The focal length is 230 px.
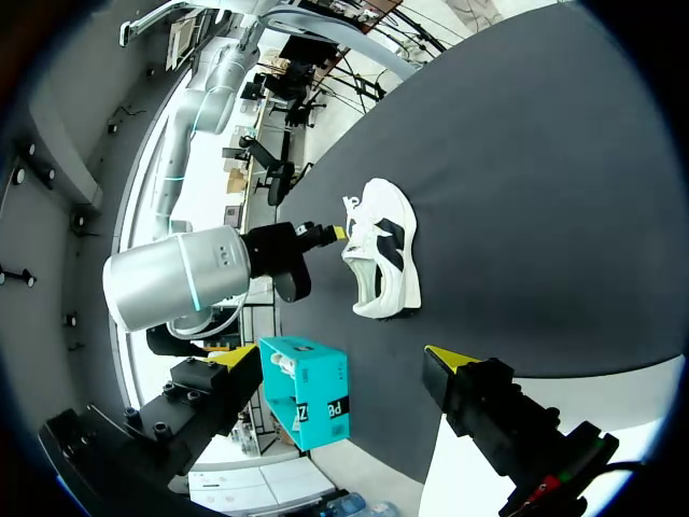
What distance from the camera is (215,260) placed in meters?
0.229

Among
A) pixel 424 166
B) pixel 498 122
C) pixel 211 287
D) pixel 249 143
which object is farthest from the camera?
pixel 249 143

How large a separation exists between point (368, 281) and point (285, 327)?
2.353 feet

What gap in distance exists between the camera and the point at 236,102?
3.326 meters

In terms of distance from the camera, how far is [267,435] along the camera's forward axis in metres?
2.879

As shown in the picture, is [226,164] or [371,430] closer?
[371,430]

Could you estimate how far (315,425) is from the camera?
1.631 feet

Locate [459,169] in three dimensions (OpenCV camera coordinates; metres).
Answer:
(0.206, -0.167, 0.339)

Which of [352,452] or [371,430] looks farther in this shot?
[352,452]

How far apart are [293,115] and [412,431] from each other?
12.085 feet

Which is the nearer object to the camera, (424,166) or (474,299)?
(474,299)

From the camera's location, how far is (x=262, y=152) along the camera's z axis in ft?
7.677

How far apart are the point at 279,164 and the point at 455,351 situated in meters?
2.625

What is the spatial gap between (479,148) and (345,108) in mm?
2512

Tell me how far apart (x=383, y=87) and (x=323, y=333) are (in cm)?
208.6

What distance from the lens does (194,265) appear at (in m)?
0.210

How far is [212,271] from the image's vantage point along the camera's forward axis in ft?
0.740

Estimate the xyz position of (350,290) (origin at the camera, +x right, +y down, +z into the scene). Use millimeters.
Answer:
(21, 69, 597)

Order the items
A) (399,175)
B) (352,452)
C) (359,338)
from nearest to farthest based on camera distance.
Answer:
(399,175) < (359,338) < (352,452)

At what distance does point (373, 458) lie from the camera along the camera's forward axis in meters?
1.453

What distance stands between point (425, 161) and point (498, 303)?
0.986 ft

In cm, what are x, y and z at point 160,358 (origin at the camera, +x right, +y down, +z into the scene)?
(-262.4, 135.9, 229.7)

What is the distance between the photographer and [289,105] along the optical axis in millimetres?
2688
